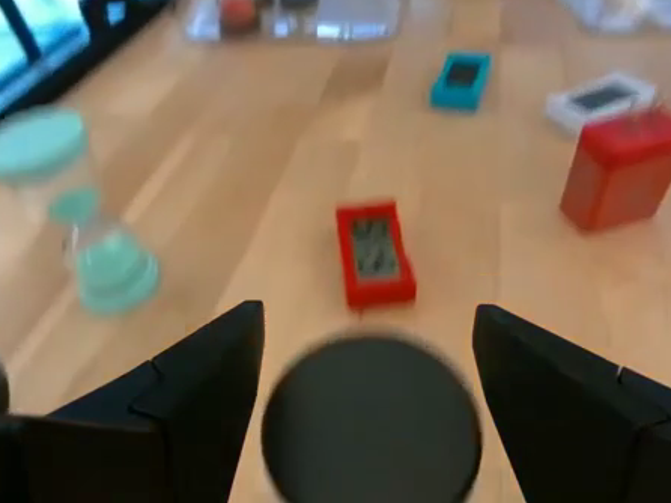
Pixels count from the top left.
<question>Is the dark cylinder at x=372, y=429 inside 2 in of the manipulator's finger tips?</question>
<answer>Yes</answer>
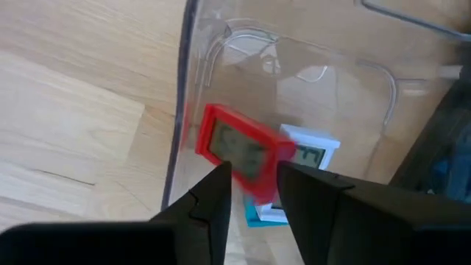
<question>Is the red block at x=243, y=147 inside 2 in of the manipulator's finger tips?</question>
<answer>Yes</answer>
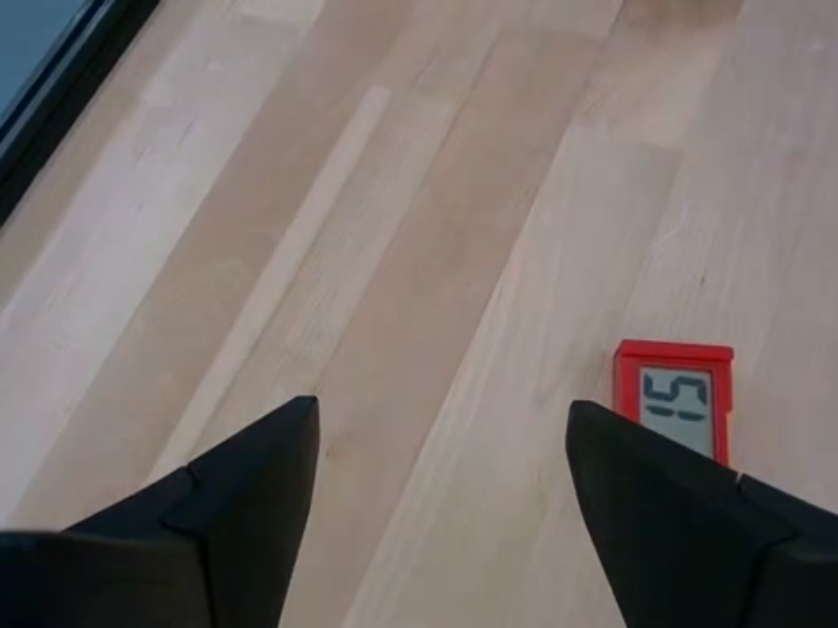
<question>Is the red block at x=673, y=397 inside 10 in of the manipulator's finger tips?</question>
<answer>Yes</answer>
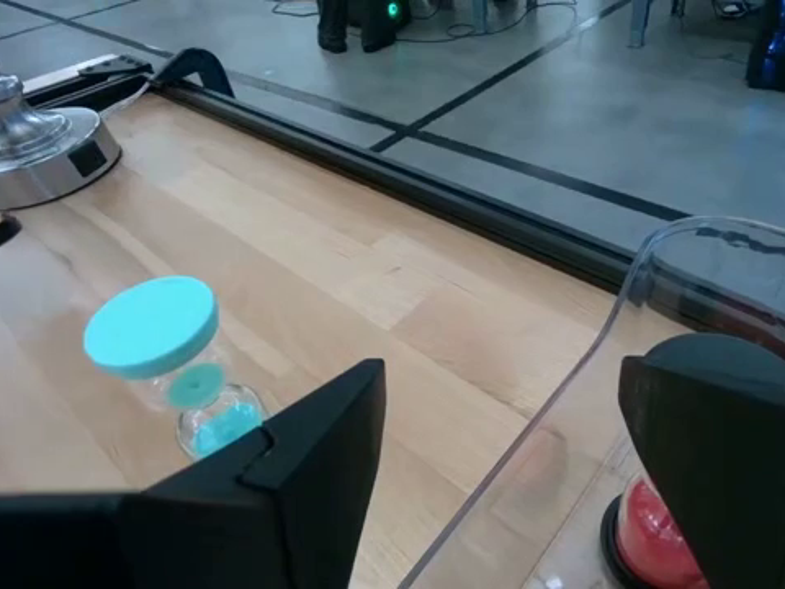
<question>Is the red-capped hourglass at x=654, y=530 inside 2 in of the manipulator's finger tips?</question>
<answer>No</answer>
